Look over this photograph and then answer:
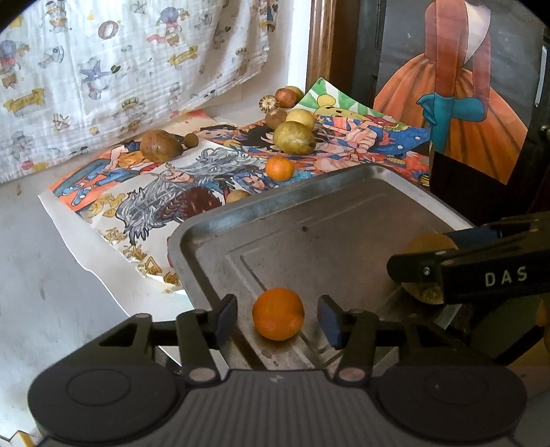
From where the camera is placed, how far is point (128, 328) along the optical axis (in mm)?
79

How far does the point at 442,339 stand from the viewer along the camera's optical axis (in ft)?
0.23

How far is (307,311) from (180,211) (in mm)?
158

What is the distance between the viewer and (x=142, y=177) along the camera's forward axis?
0.31m

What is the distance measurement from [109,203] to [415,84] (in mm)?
933

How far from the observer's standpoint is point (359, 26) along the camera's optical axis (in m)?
0.64

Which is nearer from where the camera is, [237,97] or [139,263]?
[139,263]

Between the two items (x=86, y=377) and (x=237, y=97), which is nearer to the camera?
(x=86, y=377)

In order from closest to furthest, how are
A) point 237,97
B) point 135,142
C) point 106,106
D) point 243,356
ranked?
1. point 243,356
2. point 106,106
3. point 135,142
4. point 237,97

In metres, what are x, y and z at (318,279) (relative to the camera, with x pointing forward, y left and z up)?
(0.201, -0.033, -0.032)

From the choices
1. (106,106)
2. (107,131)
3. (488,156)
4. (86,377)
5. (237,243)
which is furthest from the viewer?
(488,156)

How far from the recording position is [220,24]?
1.339ft

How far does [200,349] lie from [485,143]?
1.01 m

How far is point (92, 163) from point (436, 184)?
40.39 inches

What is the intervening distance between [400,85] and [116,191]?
90.5 cm

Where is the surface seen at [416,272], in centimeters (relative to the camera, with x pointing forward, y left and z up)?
(13.7, -8.4, -2.0)

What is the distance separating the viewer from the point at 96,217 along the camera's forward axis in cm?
22.5

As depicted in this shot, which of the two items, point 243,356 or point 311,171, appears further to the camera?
point 311,171

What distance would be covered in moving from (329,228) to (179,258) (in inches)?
5.59

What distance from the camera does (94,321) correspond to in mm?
160

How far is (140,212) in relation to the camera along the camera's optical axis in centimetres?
24.0

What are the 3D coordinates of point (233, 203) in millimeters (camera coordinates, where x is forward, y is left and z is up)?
(239, 41, 34)

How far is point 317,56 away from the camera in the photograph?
61.4 centimetres
